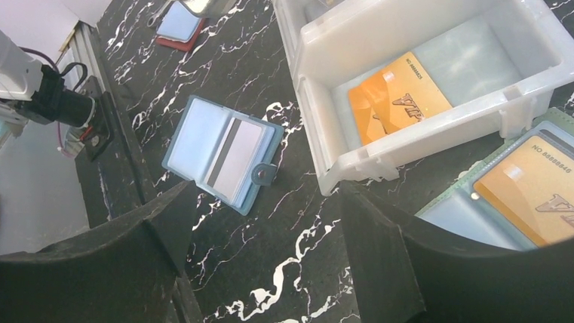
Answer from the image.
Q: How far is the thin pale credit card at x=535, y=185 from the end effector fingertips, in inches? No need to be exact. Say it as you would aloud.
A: seven inches
